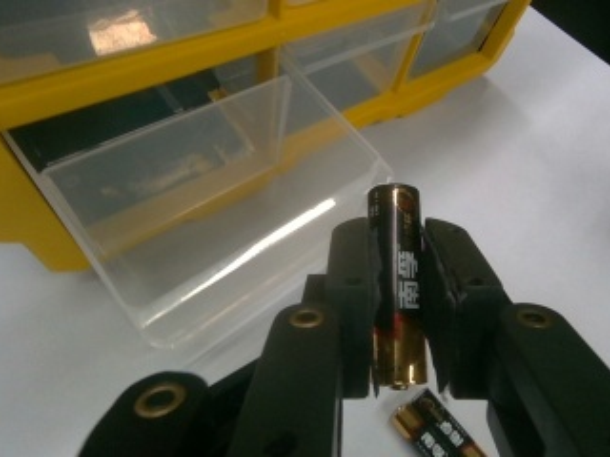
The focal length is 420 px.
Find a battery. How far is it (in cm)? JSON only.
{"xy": [393, 208], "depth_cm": 9.3}
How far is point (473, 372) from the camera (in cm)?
7.3
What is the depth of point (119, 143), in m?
0.161
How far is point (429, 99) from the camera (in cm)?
35.7
